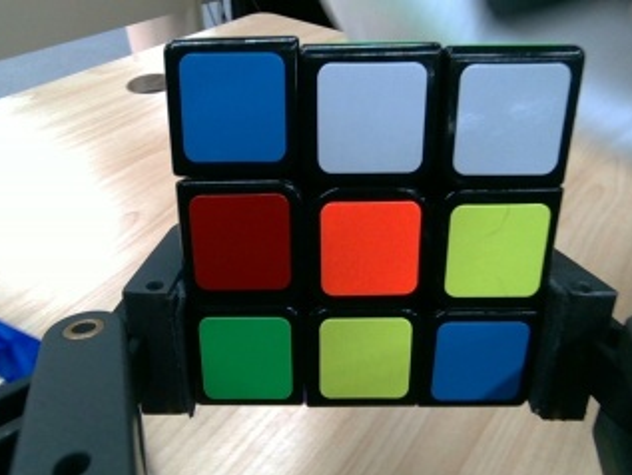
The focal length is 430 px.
(1) I need the width of the puzzle cube at 371,218. Reply in plain English.
Solution: Somewhere near 0.063 m.
